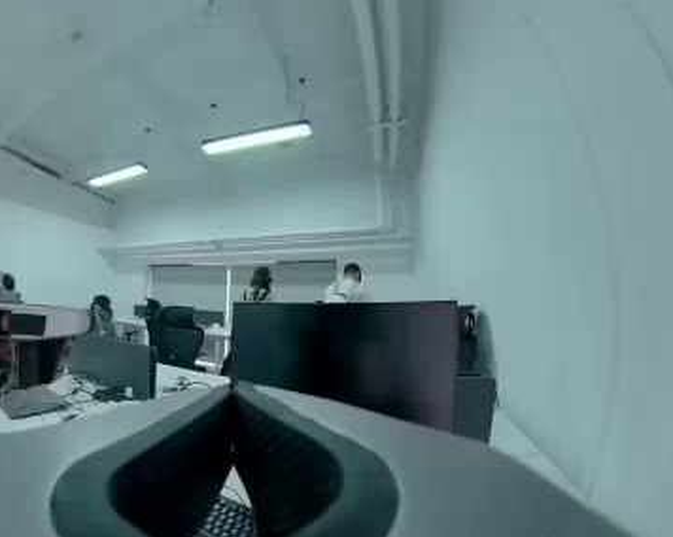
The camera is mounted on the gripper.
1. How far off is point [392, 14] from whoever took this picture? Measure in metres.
1.412 m.
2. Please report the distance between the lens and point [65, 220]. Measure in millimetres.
3027 mm.
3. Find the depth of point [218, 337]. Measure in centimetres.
295.0 cm.
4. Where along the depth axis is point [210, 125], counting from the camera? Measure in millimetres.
2873 mm.
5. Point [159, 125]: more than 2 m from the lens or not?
Yes.
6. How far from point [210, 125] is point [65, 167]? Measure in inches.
105.3 in.
